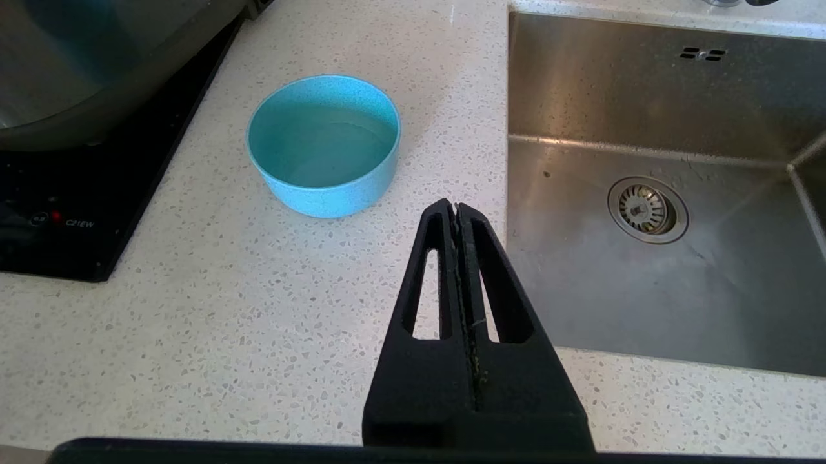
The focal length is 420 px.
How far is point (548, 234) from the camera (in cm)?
47.0
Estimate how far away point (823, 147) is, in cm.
47.8
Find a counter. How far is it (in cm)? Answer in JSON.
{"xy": [226, 322], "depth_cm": 27.8}
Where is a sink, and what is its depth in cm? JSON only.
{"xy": [657, 193], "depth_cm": 49.8}
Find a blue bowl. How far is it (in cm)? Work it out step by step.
Location: (322, 145)
Edge pixels: (246, 146), (398, 146)
Size in the image = 398 - 246 = 152 px
Real size ≈ 11.1 cm
Depth = focal length · real size / size in the image = 420 · 11.1 / 152 = 30.7 cm
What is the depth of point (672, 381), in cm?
26.0
